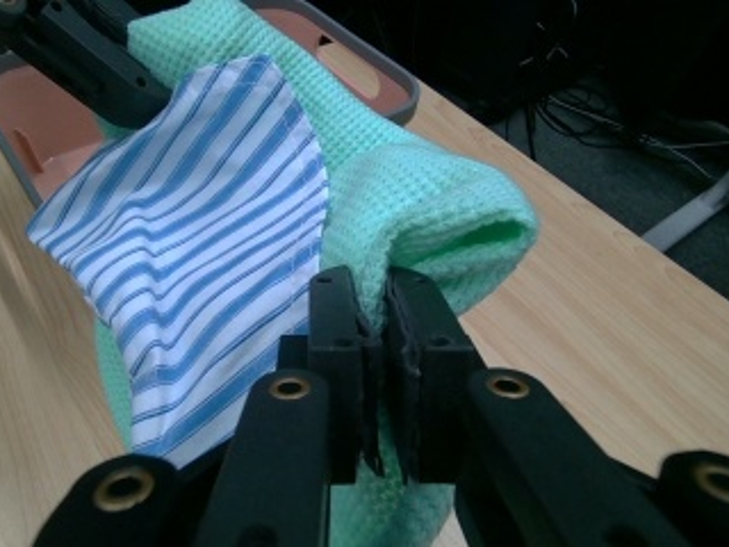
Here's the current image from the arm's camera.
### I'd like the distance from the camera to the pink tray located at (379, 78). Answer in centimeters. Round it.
40cm

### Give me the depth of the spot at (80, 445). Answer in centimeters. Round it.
26cm

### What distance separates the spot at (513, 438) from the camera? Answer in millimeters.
60mm

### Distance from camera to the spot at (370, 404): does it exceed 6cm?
yep

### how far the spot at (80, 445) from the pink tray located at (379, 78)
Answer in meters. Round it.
0.33m

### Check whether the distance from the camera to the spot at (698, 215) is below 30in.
nope

